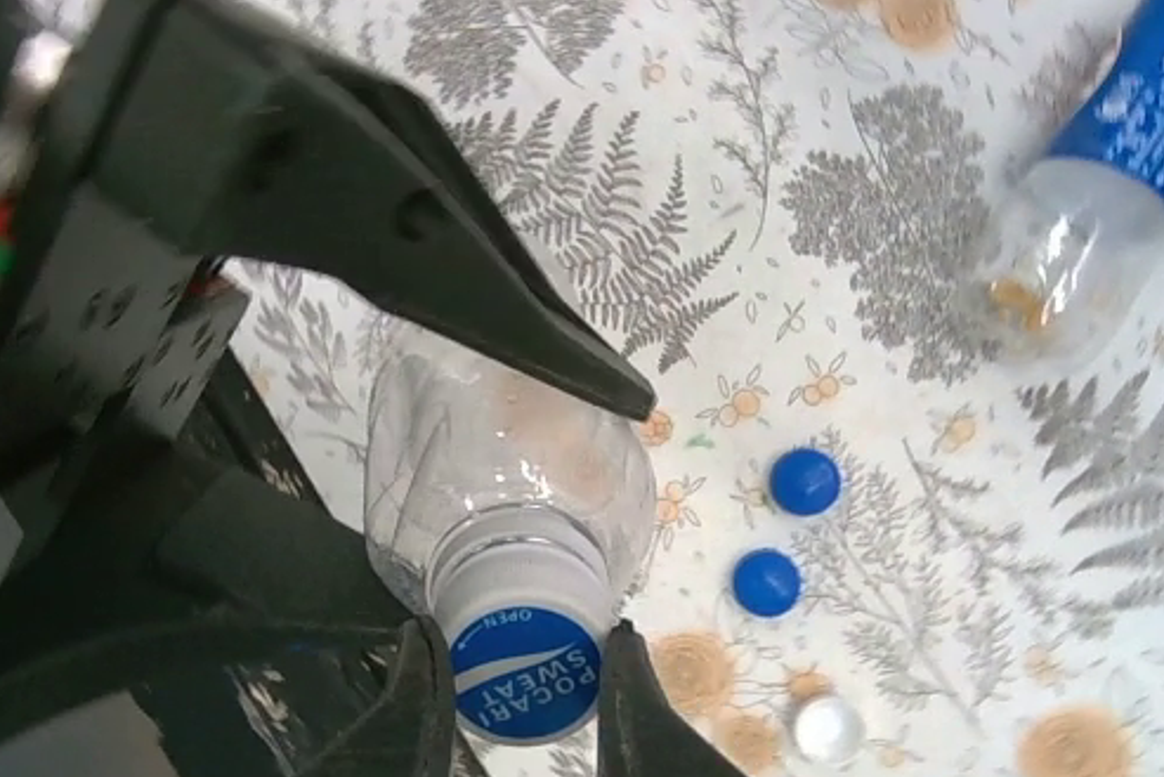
To help someone find the bottle at pixel (1061, 260), should I tell them to look left of the blue cap at pixel (768, 584) in the image? No
Turning the photo upside down by spinning it 180 degrees, on which side would the bottle at pixel (1061, 260) appear, left or right? Left
To drag a selection box from the center of the bottle at pixel (1061, 260) to the center of the blue cap at pixel (768, 584) in top-origin pixel coordinates, would the y displacement be negative or positive? Positive
Does a band rising from the image's bottom edge touch the bottle at pixel (1061, 260) before it touches the blue cap at pixel (768, 584)? No
